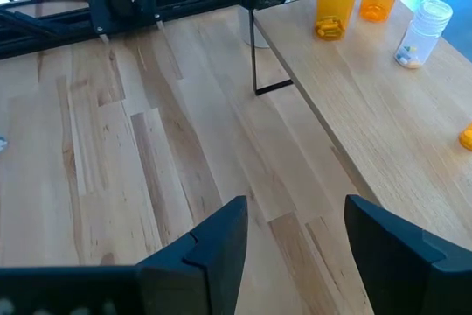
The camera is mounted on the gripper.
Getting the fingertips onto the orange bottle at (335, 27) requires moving 6.1cm to the right, 8.3cm up and 26.4cm forward.
